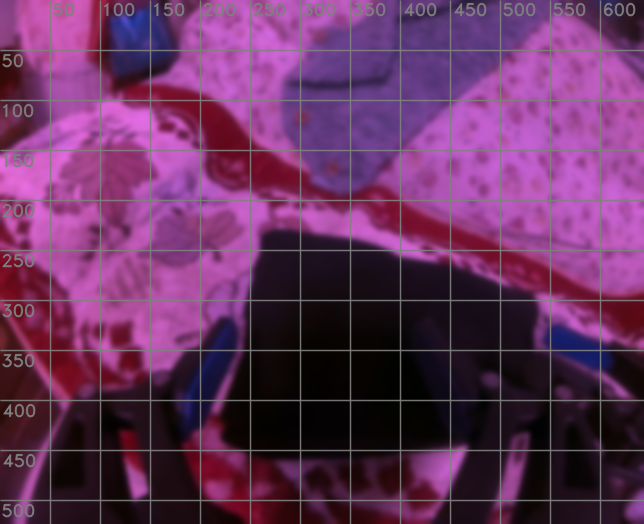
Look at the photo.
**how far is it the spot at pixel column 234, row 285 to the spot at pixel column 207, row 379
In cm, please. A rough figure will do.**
19 cm.

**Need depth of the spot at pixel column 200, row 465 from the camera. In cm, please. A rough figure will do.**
14 cm.

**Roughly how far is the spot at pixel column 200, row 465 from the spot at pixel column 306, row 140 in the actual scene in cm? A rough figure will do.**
50 cm.

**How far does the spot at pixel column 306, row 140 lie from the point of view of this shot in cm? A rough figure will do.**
48 cm.

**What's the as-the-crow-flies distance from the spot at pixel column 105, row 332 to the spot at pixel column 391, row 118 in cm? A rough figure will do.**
49 cm.

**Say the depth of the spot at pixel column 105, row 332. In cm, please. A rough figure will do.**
21 cm.

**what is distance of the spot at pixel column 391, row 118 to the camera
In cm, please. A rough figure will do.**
41 cm.

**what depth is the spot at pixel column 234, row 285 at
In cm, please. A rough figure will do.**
27 cm.

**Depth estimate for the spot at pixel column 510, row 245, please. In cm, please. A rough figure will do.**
44 cm.

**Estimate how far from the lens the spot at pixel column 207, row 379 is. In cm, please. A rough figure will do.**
8 cm.

